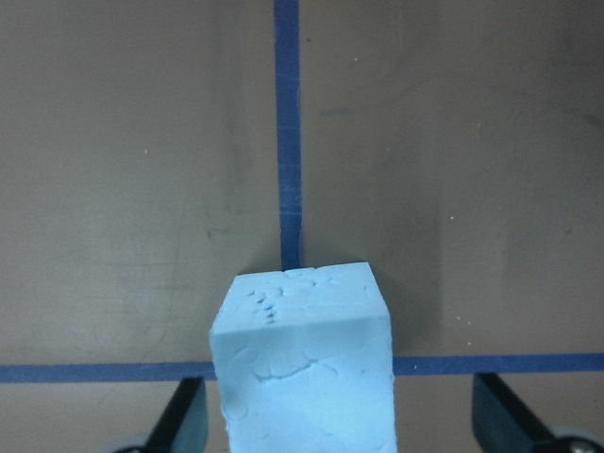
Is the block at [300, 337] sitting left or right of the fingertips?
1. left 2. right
1
